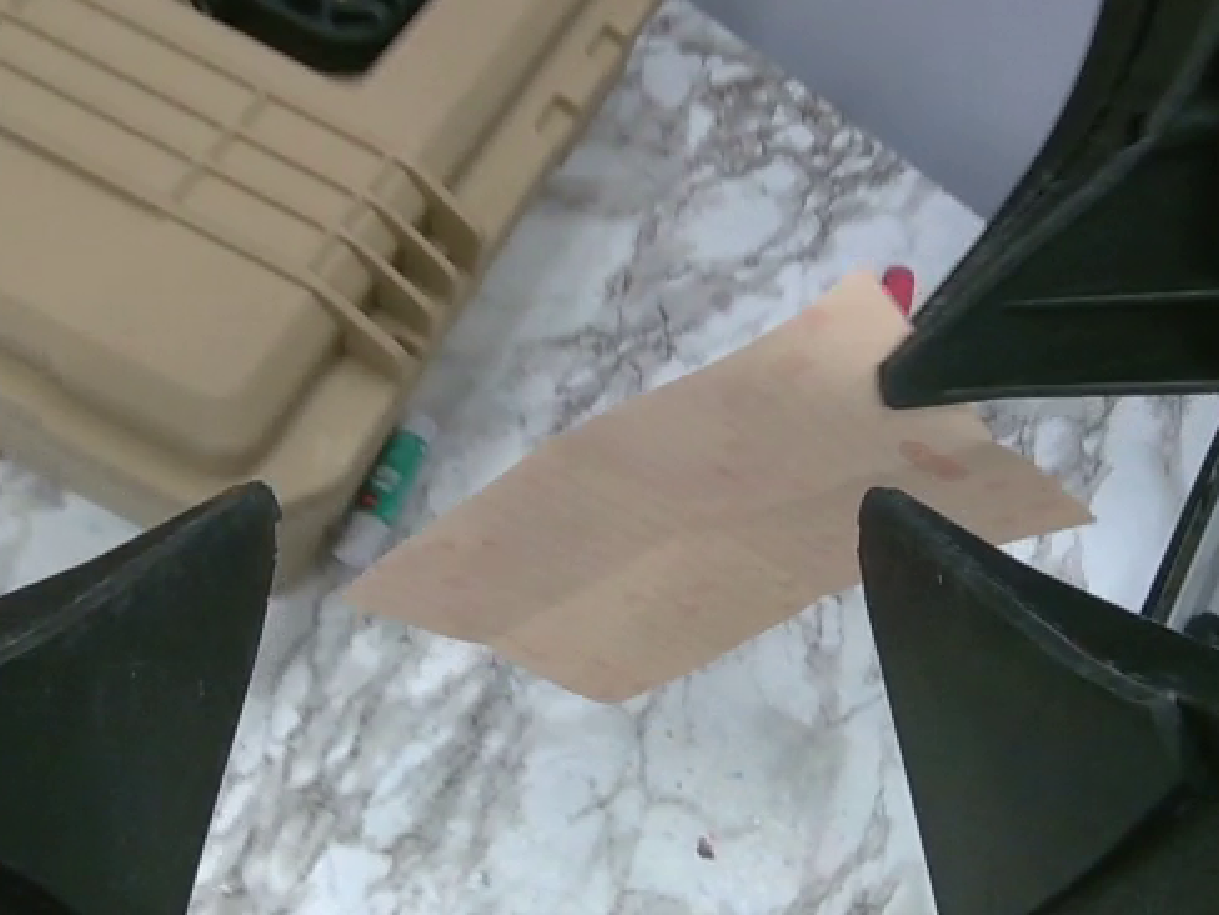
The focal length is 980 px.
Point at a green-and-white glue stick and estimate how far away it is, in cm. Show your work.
Position in the image: (393, 476)
Opposite edges: (350, 565), (423, 417)
Size in pixels = sqrt((423 - 350)^2 + (565 - 417)^2) = 165 px
Real size: about 8.5 cm
Distance = focal length * real size / size in pixels = 980 * 8.5 / 165 = 50.5 cm
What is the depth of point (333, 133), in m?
0.318
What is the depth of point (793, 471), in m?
0.273
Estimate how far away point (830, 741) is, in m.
0.492
